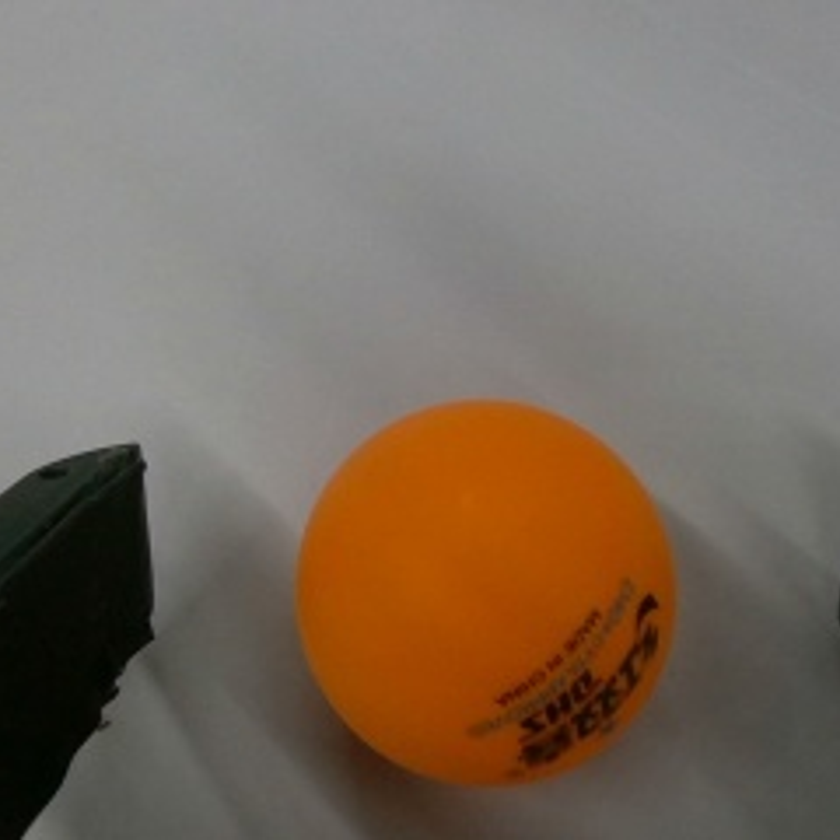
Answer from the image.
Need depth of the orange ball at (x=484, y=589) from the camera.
approx. 6.7 centimeters
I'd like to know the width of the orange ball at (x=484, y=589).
approx. 3.7 centimeters
